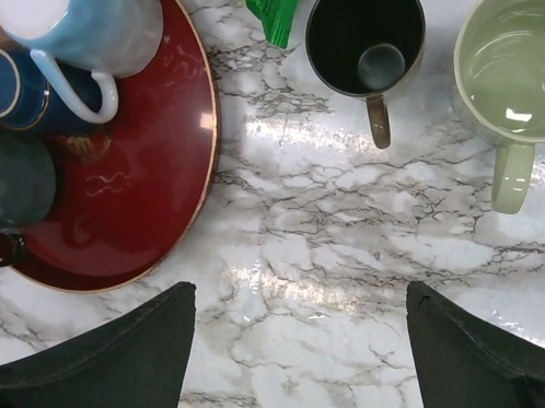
Suppose the robot wants the dark blue mug at (9, 90) dead centre in its view. Should it rotate the camera left or right?
A: left
B: right
A
If this image were displayed normally, would the part of the red plate at (130, 200) show up on the left or right half?
A: right
B: left
B
Does the left side of the frame lie nearer to the red plate at (130, 200) than the right side does?
A: no
B: yes
B
